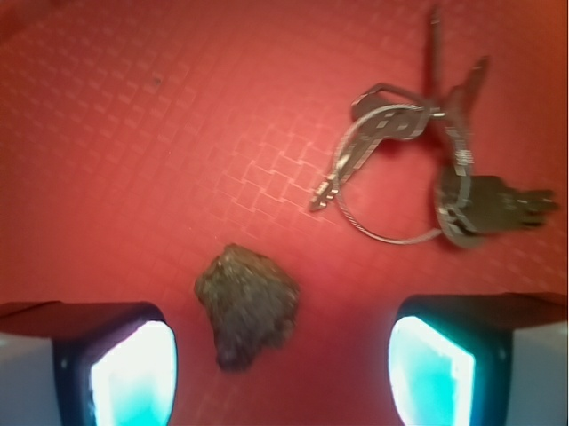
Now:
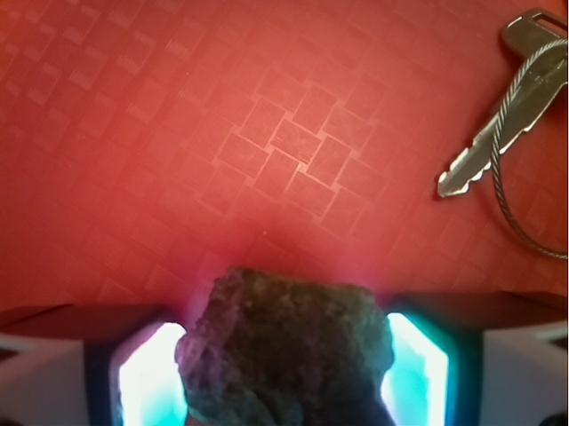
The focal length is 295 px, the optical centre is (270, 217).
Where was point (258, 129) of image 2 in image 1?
[208, 180]
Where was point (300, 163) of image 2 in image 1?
[232, 197]
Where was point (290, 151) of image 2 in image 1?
[226, 191]
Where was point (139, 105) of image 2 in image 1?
[144, 172]
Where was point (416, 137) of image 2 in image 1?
[297, 177]
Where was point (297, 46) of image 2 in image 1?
[227, 132]
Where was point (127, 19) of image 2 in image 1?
[134, 123]
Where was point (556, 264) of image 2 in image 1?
[398, 246]
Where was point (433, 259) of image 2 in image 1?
[311, 246]
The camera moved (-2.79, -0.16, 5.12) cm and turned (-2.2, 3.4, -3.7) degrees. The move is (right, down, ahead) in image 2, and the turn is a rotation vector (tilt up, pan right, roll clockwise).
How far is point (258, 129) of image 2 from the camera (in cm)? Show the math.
Same point in image 1: (208, 180)
Lens distortion: small
Corrected for the turn = (208, 180) rotated by (2.2, -3.4, 3.7) degrees = (192, 163)
Parallax in x = 192 − 258 = -66 px
Pixels from centre = 192 − 270 = -78 px
Depth = (focal length × move right − pixels from centre × move ahead) / parallax = (295 × (-2.79) − (-78) × 5.12) / (-66) = (-823.05 − (-399.36)) / (-66) = -423.69 / (-66) = 6.4 cm
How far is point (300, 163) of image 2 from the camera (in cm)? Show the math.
Same point in image 1: (232, 197)
Lens distortion: small
Corrected for the turn = (232, 197) rotated by (2.2, -3.4, 3.7) degrees = (216, 182)
Parallax in x = 216 − 300 = -84 px
Pixels from centre = 216 − 270 = -54 px
Depth = (focal length × move right − pixels from centre × move ahead) / parallax = (295 × (-2.79) − (-54) × 5.12) / (-84) = (-823.05 − (-276.48)) / (-84) = -546.57 / (-84) = 6.5 cm
